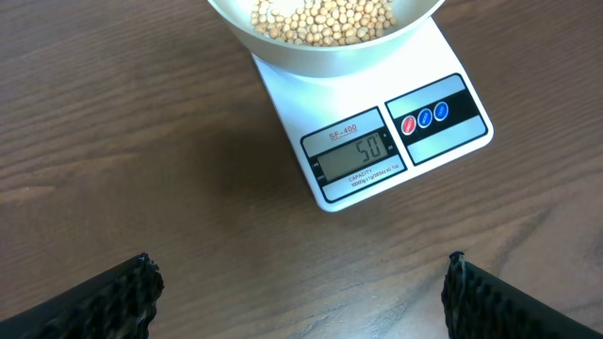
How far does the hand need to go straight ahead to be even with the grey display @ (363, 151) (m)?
Approx. 0.146 m.

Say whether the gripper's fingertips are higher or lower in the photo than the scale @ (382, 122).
The gripper's fingertips are lower in the photo.

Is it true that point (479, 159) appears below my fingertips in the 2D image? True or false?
False.

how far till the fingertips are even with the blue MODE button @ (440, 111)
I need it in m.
Still 0.165 m.

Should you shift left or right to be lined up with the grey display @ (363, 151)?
Easy: right.

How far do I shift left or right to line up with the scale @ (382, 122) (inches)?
Probably 2.4 in to the right.

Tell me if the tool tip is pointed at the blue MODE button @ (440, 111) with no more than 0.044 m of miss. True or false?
false

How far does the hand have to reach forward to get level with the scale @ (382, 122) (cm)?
15.9 cm ahead.

